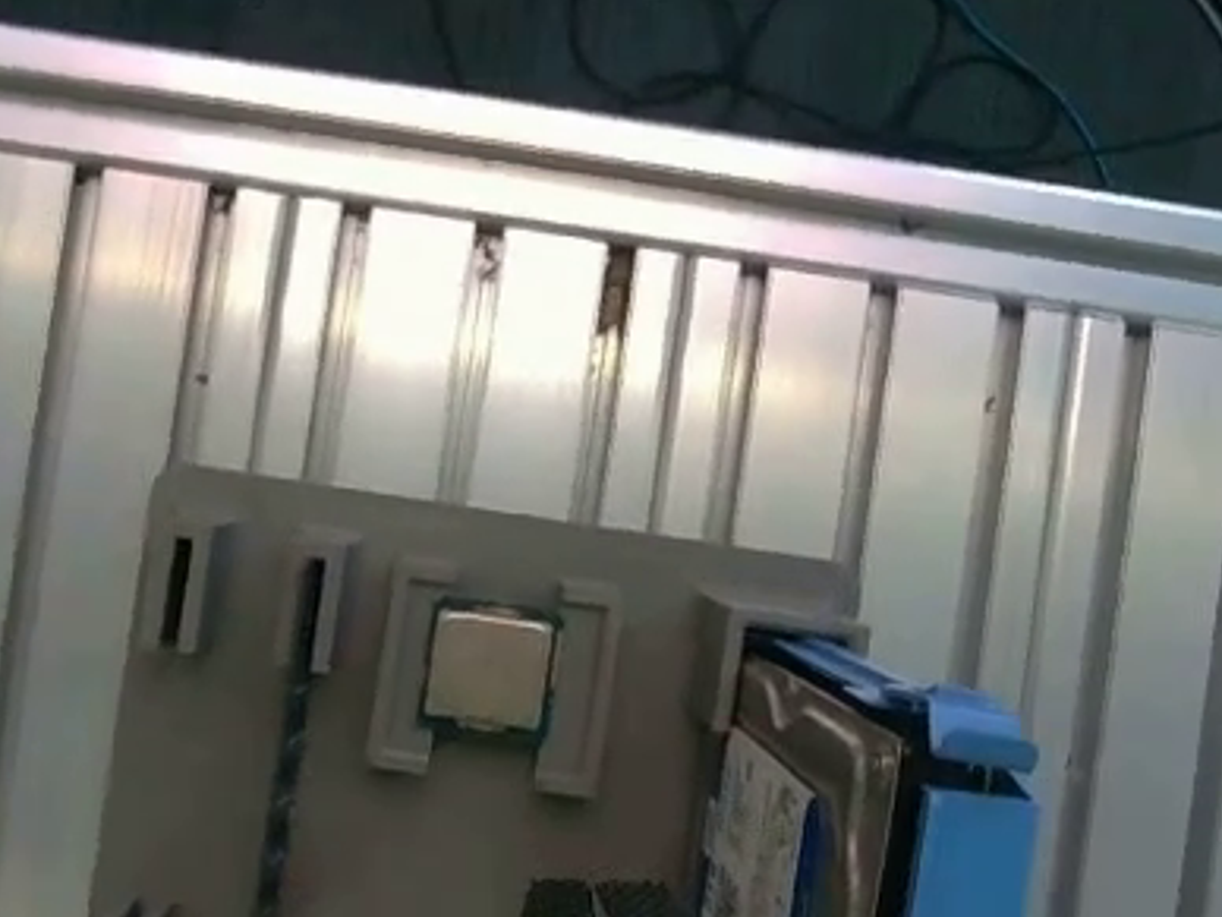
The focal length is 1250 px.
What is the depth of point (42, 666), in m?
0.363
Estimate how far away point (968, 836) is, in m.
0.211
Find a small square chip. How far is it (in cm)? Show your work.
Pixel: (489, 669)
Opposite edges: (480, 733), (498, 608)
Size in the image = √((498 - 480)² + (733 - 608)²) = 126 px
Physical size ≈ 3.5 cm
Distance from the camera = focal length × physical size / size in the image = 1250 × 3.5 / 126 = 34.7 cm
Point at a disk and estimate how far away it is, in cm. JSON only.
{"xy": [798, 858], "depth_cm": 25.7}
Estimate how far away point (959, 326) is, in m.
0.377
